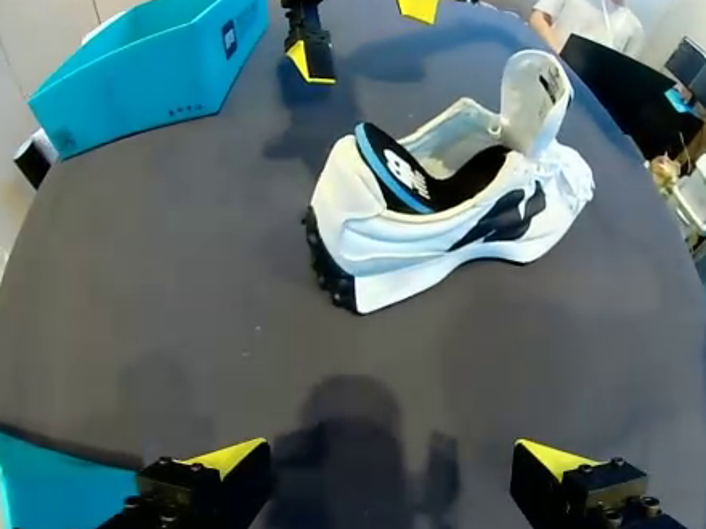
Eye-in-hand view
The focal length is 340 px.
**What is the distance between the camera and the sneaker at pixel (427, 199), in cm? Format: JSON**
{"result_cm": 20.5}

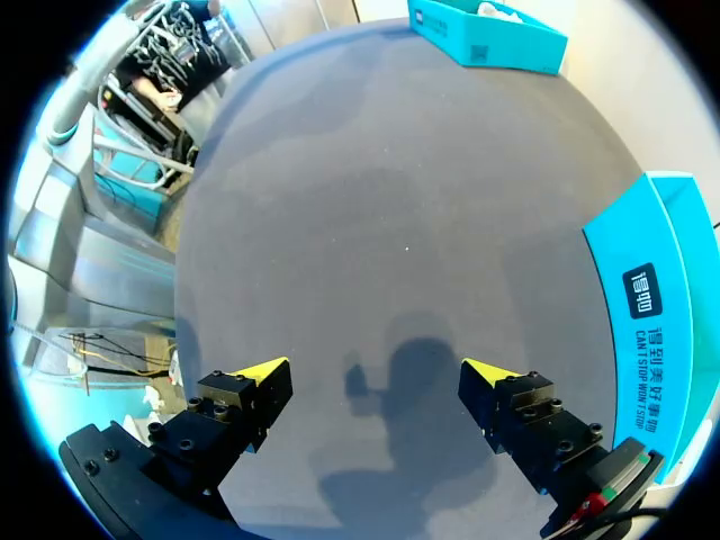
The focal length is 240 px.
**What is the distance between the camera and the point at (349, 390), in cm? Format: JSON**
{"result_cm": 23.1}

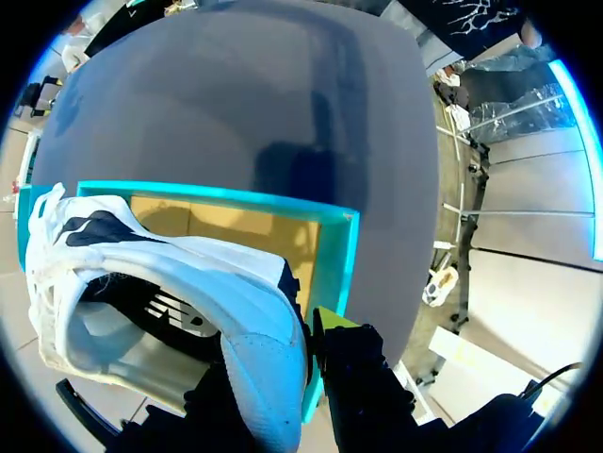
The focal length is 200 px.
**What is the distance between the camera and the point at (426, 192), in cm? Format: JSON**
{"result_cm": 32.8}

